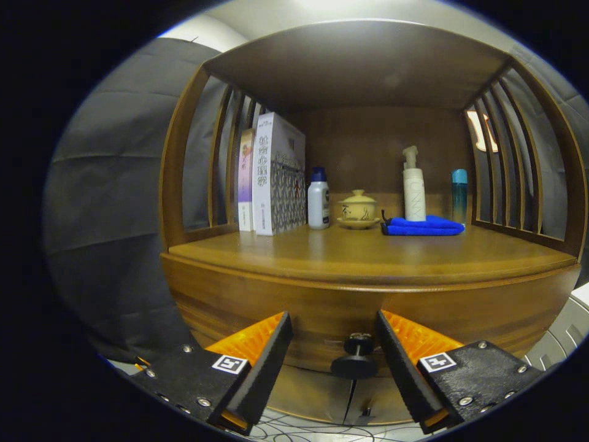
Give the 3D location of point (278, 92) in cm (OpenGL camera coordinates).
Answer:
(-5.6, 34.9, -38.3)

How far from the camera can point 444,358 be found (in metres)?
0.05

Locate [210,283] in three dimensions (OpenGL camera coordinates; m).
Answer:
(-0.090, -0.071, -0.186)

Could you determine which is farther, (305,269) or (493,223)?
(493,223)

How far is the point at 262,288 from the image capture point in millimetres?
161

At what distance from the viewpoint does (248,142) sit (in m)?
0.37

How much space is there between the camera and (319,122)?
0.49 metres

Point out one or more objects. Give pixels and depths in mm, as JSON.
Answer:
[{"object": "lidded ceramic cup", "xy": [358, 210], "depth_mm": 352}, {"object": "countertop", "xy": [363, 254], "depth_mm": 201}, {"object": "small white bottle", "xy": [318, 200], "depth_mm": 372}, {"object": "teal bottle", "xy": [459, 194], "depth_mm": 300}, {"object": "folded blue cloth", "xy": [424, 226], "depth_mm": 274}, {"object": "tall white pump bottle", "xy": [414, 185], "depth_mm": 343}]

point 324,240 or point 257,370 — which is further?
point 324,240

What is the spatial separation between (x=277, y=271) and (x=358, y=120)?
48.0 centimetres

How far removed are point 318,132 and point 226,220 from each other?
34.6 centimetres

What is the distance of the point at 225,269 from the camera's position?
0.19m

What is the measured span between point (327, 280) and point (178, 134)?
301 millimetres

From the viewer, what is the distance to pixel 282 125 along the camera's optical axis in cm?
34.6

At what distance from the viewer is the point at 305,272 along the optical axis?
16.2cm

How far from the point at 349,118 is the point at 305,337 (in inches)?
21.40

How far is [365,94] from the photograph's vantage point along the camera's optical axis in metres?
0.37

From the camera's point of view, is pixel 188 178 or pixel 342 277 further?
pixel 188 178
